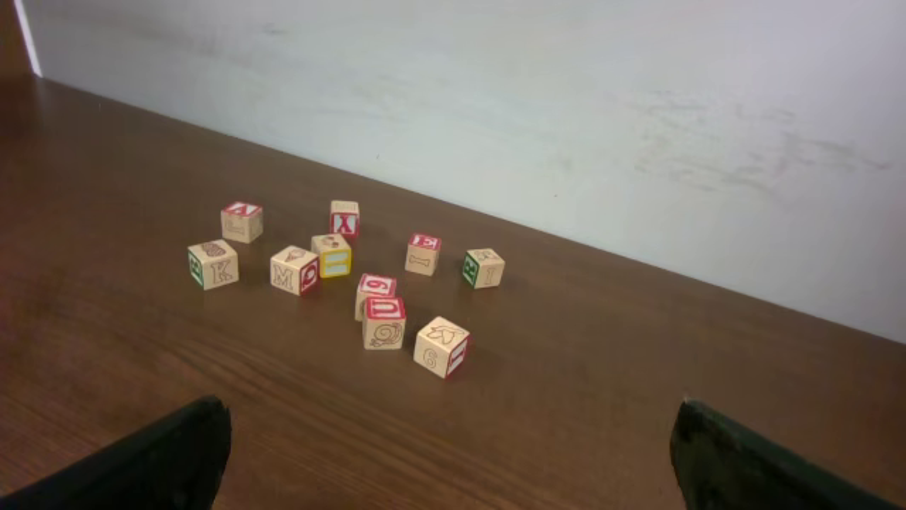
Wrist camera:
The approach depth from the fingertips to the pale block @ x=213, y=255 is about 28 cm.
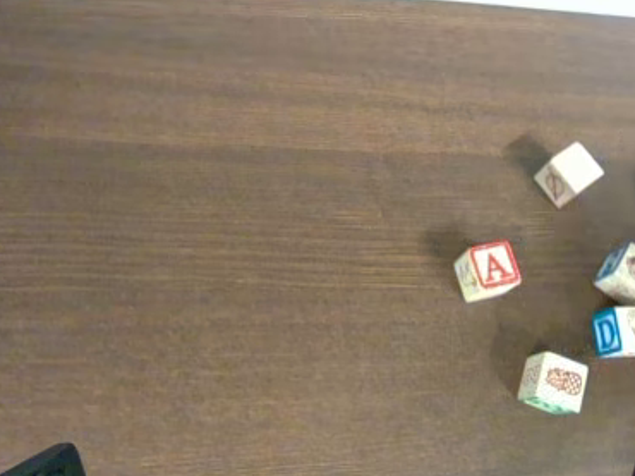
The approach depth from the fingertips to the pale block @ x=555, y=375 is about 22 cm.
